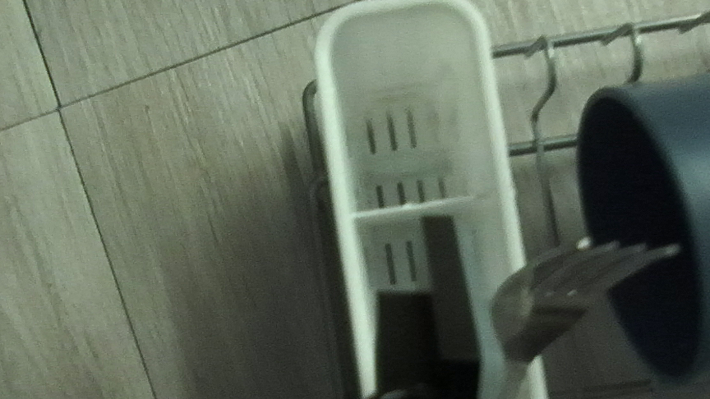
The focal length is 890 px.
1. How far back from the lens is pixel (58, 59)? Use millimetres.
About 356 millimetres.
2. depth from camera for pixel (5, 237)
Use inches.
About 13.9 inches.
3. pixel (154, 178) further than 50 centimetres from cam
No.
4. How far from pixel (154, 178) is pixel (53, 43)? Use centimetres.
About 6.8 centimetres.
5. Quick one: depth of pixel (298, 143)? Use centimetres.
About 34.6 centimetres.
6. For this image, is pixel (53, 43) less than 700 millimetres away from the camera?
Yes.
